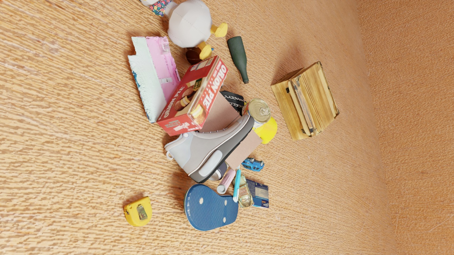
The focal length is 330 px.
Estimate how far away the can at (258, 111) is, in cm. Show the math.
Edge pixels: (248, 102), (266, 123)
Actual size across the view ~ 8.6 cm
Apparent size = sqrt((266 - 248)**2 + (123 - 102)**2) = 28 px
Distance from the camera = focal length * actual size / apparent size = 330 * 8.6 / 28 = 101.4 cm
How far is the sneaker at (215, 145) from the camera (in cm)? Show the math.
Edge pixels: (249, 115), (191, 179)
Actual size across the view ~ 23.8 cm
Apparent size = sqrt((249 - 191)**2 + (179 - 115)**2) = 86 px
Distance from the camera = focal length * actual size / apparent size = 330 * 23.8 / 86 = 91.3 cm
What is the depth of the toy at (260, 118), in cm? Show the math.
Edge pixels: (250, 101), (273, 137)
Actual size across the view ~ 15.6 cm
Apparent size = sqrt((273 - 250)**2 + (137 - 101)**2) = 43 px
Distance from the camera = focal length * actual size / apparent size = 330 * 15.6 / 43 = 119.7 cm
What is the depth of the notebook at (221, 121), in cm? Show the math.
Edge pixels: (209, 111), (249, 155)
Actual size across the view ~ 17.8 cm
Apparent size = sqrt((249 - 209)**2 + (155 - 111)**2) = 59 px
Distance from the camera = focal length * actual size / apparent size = 330 * 17.8 / 59 = 99.6 cm
